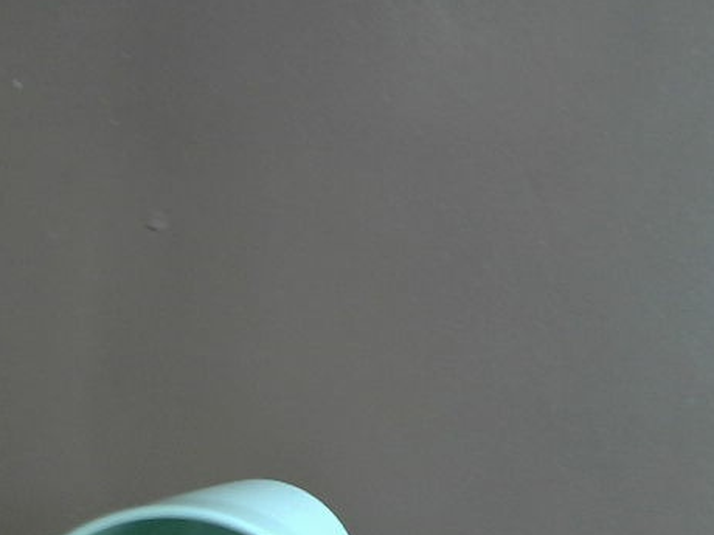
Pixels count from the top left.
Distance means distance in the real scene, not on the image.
How far does the spot at pixel (629, 193) sit from the spot at pixel (685, 24)? Roughly is fine. 61 millimetres or so.
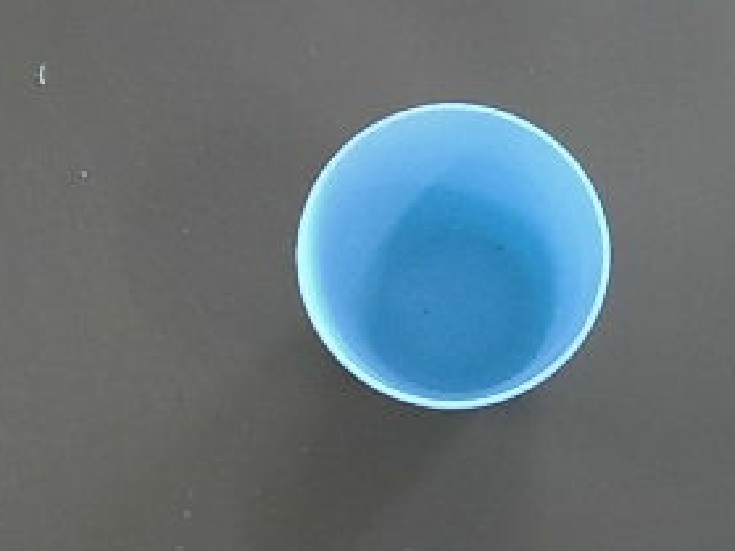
How far does the spot at pixel (683, 489) sit from the spot at pixel (615, 72)? Roughly is fine. 134 millimetres or so.
